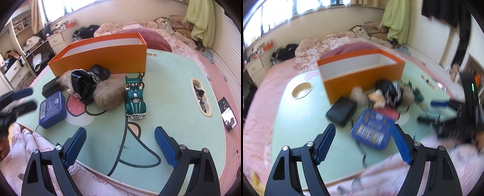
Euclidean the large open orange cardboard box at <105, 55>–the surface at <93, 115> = 0.119m
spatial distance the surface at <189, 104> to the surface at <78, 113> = 0.210m
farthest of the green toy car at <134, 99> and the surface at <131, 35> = the surface at <131, 35>
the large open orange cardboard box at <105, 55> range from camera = 0.173m
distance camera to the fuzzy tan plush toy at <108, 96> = 0.142m
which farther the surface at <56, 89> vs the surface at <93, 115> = the surface at <56, 89>
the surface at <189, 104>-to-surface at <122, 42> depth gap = 0.113m
